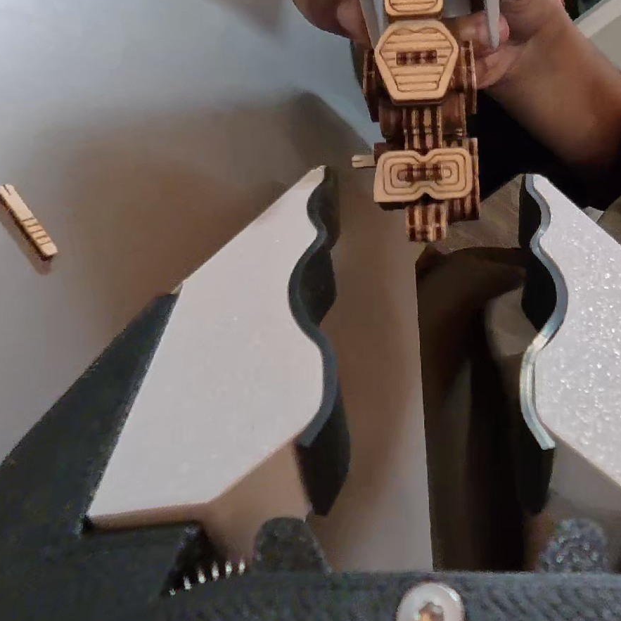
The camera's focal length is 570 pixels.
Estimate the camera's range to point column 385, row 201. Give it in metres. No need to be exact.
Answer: 0.13 m
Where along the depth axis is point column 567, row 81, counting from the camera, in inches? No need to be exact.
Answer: 12 in
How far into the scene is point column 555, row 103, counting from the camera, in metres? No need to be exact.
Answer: 0.32 m
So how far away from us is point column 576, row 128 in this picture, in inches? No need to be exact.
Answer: 13 in
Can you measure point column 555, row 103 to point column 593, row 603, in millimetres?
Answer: 337 mm
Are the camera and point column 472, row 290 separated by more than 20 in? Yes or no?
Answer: no
